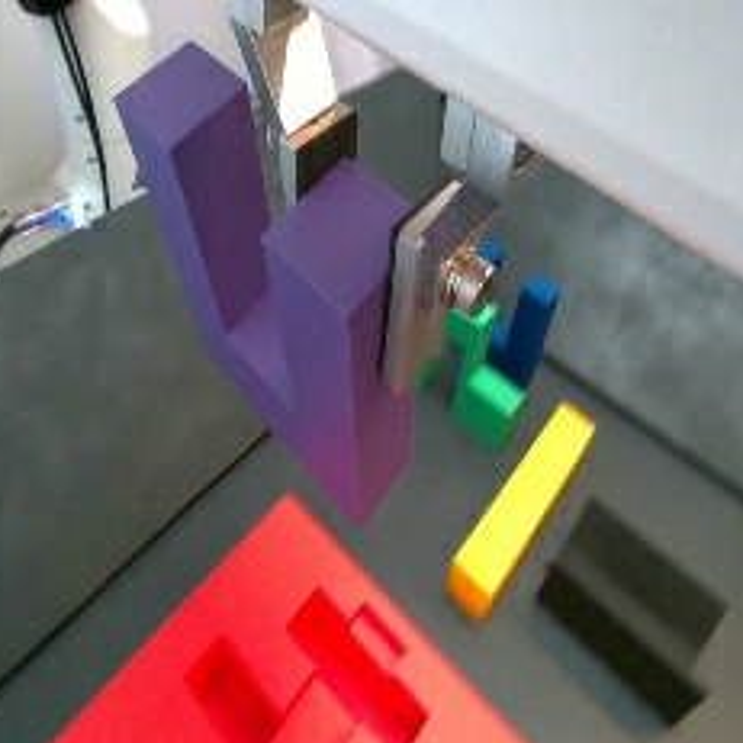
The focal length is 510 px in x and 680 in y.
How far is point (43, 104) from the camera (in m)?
0.763
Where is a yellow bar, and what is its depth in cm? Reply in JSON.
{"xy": [484, 561], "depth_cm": 41.7}
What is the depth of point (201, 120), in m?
0.151
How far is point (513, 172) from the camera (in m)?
0.100
